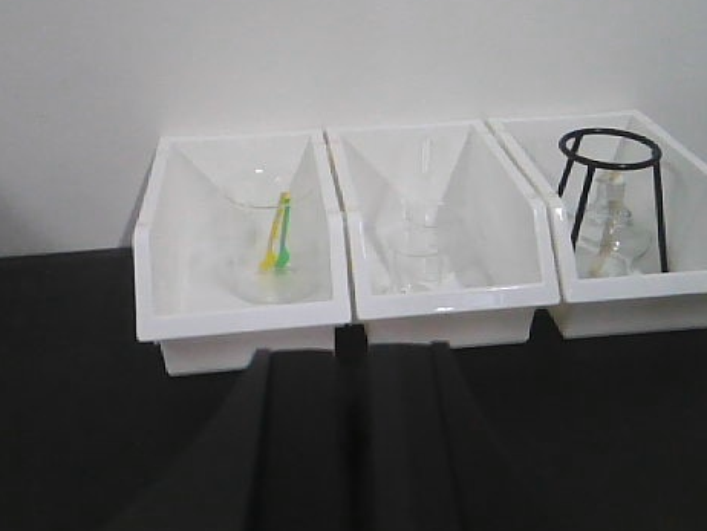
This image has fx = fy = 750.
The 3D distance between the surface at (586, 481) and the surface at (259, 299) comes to 29.9 centimeters.
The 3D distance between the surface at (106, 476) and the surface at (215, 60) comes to 36.5 centimeters.
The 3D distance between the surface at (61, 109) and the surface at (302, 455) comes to 65.9 centimeters.
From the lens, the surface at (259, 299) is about 65.6 centimeters away.
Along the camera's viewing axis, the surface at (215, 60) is 67.3 centimeters out.
